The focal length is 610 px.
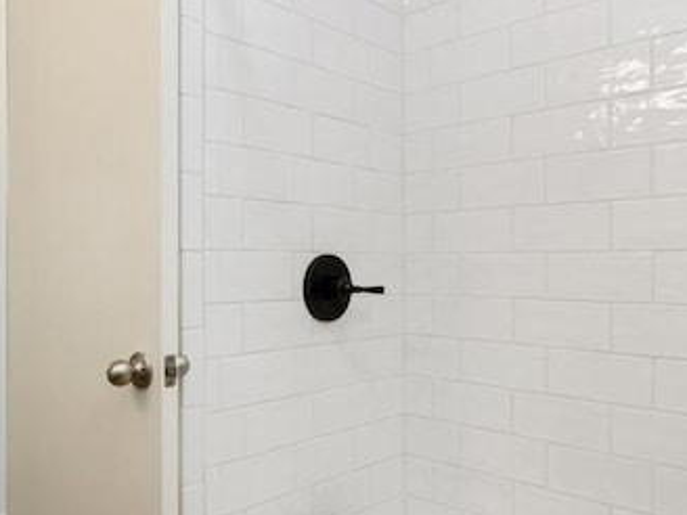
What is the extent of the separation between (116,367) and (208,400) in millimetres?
219

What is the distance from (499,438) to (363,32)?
1.12 meters

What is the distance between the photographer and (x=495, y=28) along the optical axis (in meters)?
1.64

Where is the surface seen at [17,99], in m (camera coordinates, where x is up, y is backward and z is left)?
(0.40, -1.47, 0.83)

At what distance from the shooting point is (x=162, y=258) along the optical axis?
1.07 m

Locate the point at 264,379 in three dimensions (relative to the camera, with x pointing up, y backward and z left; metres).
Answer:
(-0.28, -1.34, 0.18)

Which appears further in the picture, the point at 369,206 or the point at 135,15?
the point at 369,206

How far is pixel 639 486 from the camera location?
139cm

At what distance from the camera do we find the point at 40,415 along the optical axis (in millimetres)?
1361

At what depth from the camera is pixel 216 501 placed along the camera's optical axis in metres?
1.21

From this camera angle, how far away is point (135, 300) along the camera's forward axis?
1.11 m

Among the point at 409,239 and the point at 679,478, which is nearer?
the point at 679,478

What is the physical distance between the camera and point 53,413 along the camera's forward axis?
1.32 metres

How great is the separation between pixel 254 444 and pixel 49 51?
1.03 metres

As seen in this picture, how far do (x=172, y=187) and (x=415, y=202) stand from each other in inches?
32.7

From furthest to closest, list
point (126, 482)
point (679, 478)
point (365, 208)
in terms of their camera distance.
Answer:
point (365, 208) > point (679, 478) > point (126, 482)

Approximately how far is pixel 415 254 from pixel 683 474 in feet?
2.62

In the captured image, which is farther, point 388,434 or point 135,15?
point 388,434

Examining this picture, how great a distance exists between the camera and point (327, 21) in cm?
155

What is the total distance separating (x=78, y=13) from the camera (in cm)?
129

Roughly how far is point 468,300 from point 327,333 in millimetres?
401

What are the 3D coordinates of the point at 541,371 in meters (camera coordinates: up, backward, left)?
(-0.28, -1.53, -0.47)

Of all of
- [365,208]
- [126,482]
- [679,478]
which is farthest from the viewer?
[365,208]
